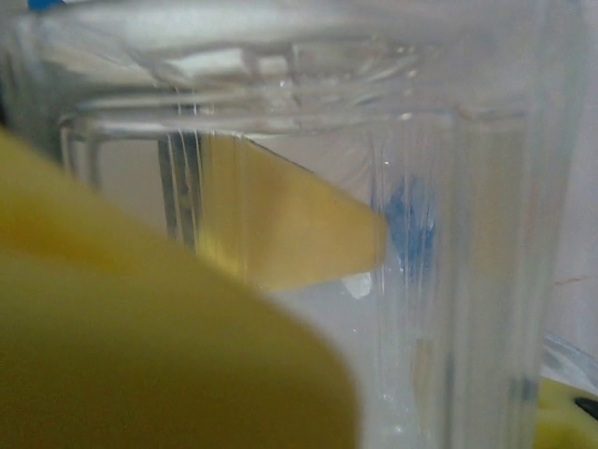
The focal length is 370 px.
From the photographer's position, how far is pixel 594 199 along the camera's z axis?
0.25 meters

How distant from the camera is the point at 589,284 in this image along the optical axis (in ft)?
0.76
